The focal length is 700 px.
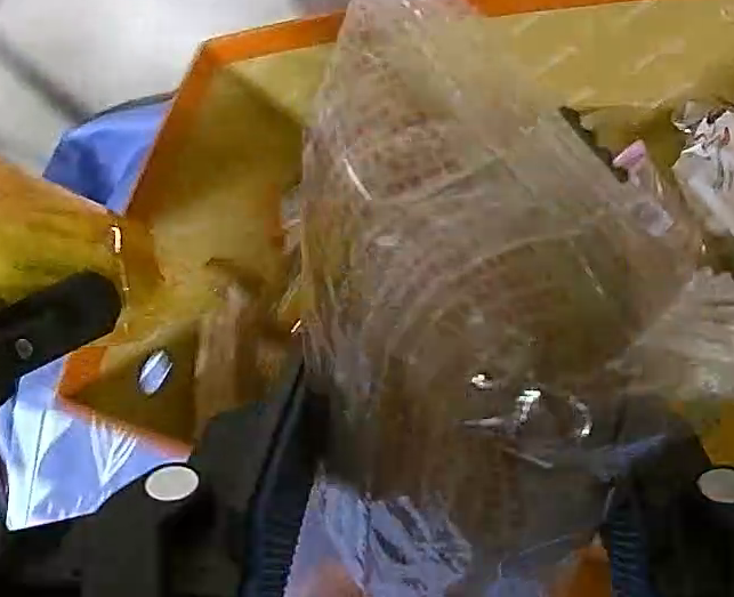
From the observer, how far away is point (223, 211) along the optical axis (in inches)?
15.33

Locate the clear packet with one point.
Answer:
(448, 219)

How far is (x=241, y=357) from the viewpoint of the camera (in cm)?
36.5

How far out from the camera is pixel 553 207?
8.7 cm

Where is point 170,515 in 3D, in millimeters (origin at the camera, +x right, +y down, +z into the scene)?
(-23, 26, 78)

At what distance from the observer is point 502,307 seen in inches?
3.41

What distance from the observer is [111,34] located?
0.469 metres

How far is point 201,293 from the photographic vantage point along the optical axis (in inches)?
15.00

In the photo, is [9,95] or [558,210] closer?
[558,210]

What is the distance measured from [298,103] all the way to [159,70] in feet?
0.550

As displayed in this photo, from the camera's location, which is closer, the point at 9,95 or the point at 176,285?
the point at 176,285

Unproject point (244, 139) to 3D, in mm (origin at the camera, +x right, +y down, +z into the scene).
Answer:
(-72, -91, 397)

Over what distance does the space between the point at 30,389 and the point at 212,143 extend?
11.30 inches

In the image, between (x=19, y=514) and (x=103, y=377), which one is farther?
(x=19, y=514)

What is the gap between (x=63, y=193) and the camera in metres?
0.192

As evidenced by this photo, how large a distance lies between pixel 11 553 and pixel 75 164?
542 millimetres

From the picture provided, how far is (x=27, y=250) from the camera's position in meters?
0.176

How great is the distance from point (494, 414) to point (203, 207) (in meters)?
0.317
